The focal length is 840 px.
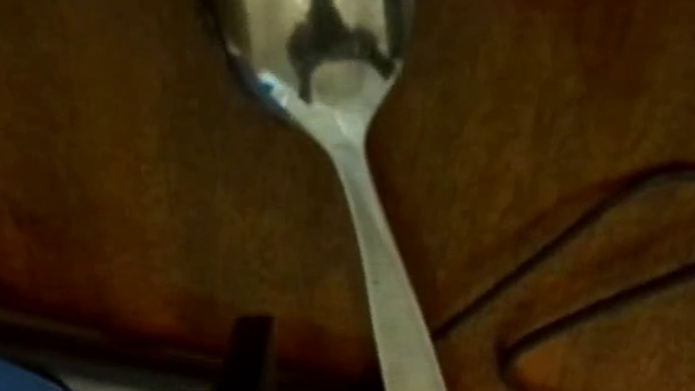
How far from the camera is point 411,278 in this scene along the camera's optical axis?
0.685 ft

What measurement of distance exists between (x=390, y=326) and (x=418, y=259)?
0.020 m

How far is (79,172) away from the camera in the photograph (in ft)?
0.622

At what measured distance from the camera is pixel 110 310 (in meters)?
0.216

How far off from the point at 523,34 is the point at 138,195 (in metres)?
0.092

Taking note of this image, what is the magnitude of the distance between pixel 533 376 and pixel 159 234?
0.110m

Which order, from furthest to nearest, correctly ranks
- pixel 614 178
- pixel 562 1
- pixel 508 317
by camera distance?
pixel 508 317 > pixel 614 178 > pixel 562 1

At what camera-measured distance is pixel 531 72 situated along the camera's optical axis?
0.174 m

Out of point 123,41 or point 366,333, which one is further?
point 366,333

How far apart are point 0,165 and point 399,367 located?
10.3 cm

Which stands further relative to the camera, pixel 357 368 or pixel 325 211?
pixel 357 368

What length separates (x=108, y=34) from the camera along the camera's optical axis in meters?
0.169

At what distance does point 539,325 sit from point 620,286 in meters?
0.023

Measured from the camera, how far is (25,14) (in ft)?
0.547

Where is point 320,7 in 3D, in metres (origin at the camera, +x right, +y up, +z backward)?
(-0.005, 0.033, -0.150)

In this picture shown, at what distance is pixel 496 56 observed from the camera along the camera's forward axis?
0.172 m

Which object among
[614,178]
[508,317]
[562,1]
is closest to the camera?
[562,1]

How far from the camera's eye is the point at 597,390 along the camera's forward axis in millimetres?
234

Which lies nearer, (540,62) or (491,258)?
(540,62)

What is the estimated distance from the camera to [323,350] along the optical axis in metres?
0.226

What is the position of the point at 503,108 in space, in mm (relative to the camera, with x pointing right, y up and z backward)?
(33, 18, -179)

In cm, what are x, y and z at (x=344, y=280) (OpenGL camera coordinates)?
(-0.1, -2.2, -21.0)

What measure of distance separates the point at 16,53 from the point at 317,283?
88mm
